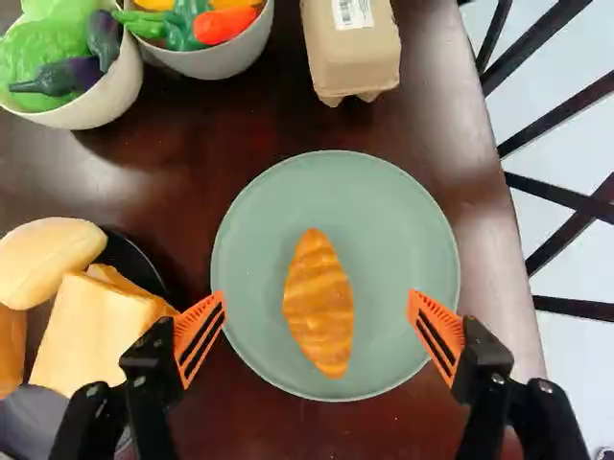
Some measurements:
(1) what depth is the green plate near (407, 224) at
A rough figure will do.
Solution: About 25 cm.
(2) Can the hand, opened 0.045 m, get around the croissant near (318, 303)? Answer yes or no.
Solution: No.
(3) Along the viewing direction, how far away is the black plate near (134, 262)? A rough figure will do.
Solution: About 25 cm.
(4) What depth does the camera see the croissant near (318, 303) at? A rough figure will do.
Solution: About 20 cm.
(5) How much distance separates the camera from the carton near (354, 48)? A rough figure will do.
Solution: About 22 cm.
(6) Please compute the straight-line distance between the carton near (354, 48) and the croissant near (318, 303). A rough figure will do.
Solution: About 25 cm.
